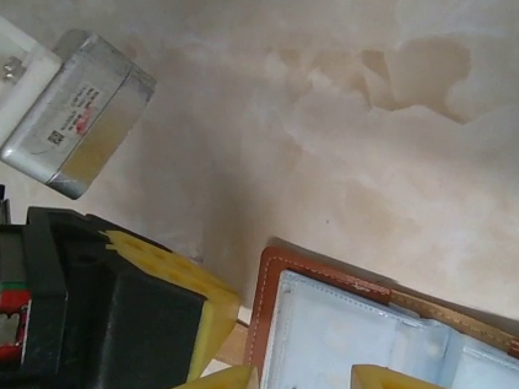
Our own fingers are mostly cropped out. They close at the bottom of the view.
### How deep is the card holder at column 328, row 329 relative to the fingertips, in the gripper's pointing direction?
7.8 cm.

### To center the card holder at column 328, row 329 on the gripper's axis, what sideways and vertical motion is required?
1.0 cm to the right, 5.1 cm down.

